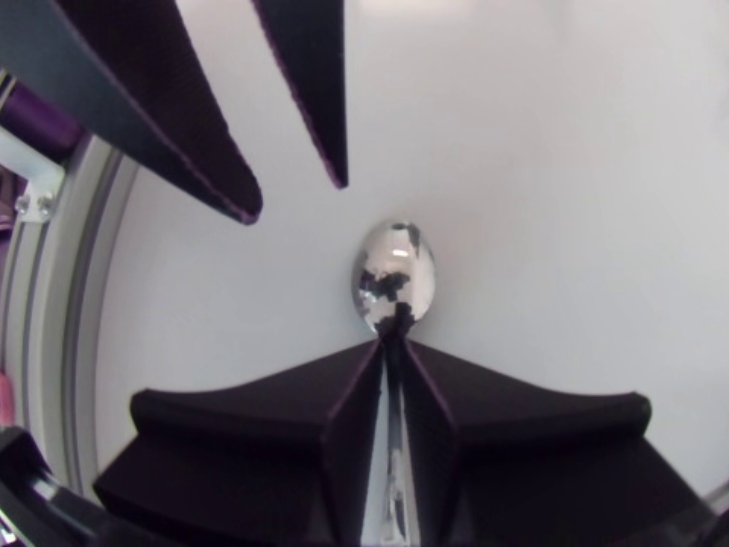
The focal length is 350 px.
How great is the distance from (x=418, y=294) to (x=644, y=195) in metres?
0.111

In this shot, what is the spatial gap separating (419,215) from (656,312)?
10.6 centimetres

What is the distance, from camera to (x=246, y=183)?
0.075 meters

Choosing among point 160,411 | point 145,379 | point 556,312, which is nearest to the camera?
point 160,411

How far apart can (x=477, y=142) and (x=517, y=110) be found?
27mm

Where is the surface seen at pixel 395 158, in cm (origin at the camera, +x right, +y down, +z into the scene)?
(1.2, -4.6, 13.3)

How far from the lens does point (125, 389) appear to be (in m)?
0.133

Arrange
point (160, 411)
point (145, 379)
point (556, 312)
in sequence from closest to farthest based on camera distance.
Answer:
point (160, 411) → point (556, 312) → point (145, 379)

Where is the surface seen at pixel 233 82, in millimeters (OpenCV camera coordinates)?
(-75, -103, 160)

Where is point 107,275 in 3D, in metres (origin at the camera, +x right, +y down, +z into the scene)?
(-0.138, 0.003, 0.147)

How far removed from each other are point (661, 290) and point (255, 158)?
185 millimetres

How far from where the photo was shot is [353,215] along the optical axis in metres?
0.130

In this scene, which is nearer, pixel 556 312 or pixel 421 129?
pixel 556 312

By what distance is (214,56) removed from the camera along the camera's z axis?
0.170 meters

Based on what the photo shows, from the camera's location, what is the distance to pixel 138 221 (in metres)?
0.150

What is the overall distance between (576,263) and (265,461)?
120 millimetres

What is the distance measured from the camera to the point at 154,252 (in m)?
0.144

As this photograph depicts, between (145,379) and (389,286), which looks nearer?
(389,286)

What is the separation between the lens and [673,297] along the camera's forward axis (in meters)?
0.100

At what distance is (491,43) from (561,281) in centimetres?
12.5

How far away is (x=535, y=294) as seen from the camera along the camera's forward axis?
113mm

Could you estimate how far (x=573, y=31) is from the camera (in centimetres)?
13.5
